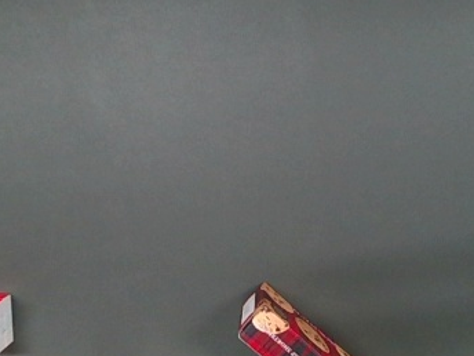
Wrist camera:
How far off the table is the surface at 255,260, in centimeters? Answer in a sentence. The surface at 255,260 is 0.0 centimetres above the table.
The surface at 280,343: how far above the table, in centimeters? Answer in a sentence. Measured up from the table, the surface at 280,343 is at 8.2 centimetres.
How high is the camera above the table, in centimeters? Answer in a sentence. The lens's height over the table is 55.9 centimetres.
